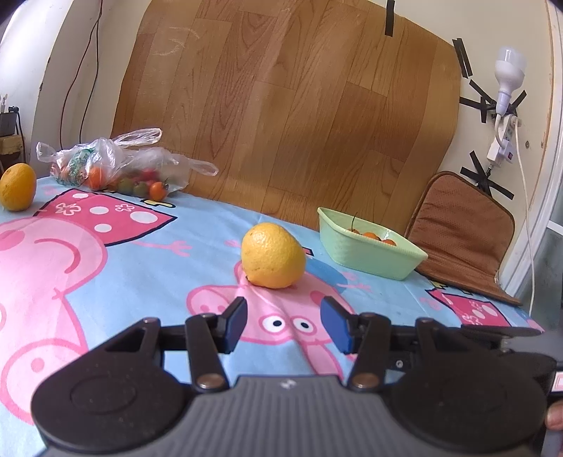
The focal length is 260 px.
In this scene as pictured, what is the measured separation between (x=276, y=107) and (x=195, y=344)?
504 millimetres

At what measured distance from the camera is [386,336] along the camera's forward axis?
0.085 m

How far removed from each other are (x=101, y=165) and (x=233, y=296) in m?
0.323

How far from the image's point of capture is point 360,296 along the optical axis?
0.981ft

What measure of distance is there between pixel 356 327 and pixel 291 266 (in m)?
0.133

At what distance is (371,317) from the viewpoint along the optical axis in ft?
0.347

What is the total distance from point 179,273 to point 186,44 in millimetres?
510

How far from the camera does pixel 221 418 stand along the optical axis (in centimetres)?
4.5

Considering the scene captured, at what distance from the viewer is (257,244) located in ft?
0.768

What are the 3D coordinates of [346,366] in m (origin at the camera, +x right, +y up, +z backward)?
(0.045, -0.097, -0.184)

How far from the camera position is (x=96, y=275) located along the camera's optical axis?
0.179m

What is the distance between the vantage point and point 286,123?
0.491 meters

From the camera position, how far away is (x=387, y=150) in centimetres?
50.4

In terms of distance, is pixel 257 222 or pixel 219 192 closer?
pixel 257 222

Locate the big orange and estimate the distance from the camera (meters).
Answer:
(272, 255), 0.231 meters

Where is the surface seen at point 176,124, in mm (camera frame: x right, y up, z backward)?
(-244, 256, -496)

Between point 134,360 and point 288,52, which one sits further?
point 288,52

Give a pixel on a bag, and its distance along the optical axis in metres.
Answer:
(116, 165), 0.348 metres

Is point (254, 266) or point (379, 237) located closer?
point (254, 266)
